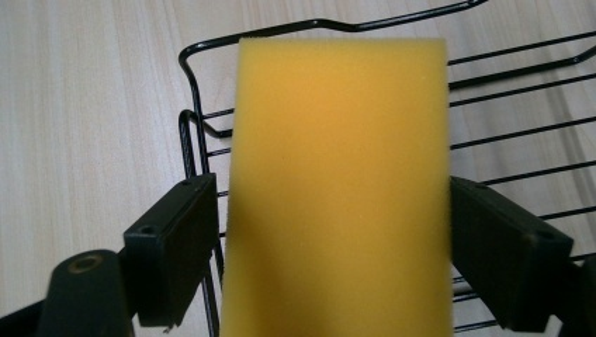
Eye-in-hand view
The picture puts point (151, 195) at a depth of 17 centimeters.
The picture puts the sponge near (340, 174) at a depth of 10 centimeters.
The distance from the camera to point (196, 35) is 18 centimeters.
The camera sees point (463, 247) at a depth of 8 centimeters.
